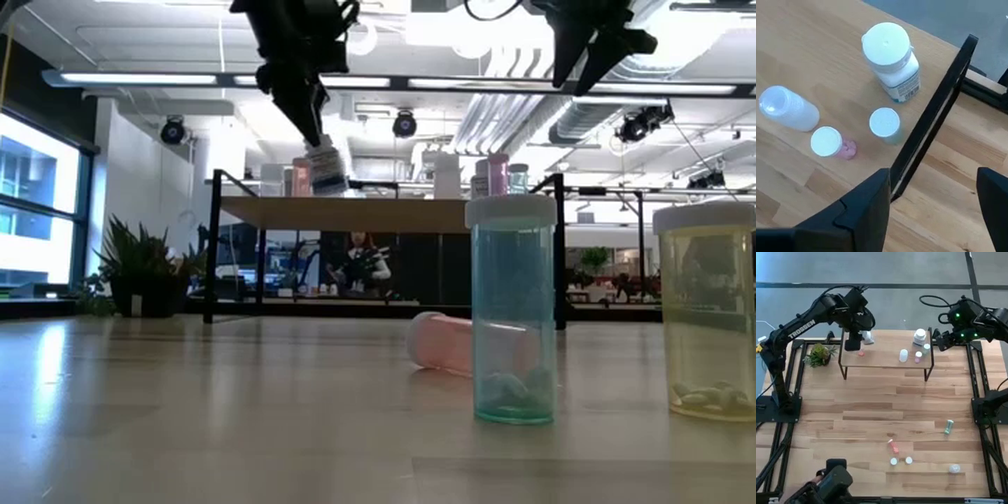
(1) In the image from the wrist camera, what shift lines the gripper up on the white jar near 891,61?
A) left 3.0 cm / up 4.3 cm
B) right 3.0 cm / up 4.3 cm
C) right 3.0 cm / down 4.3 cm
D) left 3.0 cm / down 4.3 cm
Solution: A
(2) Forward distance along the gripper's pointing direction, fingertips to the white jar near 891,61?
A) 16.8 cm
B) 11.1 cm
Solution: B
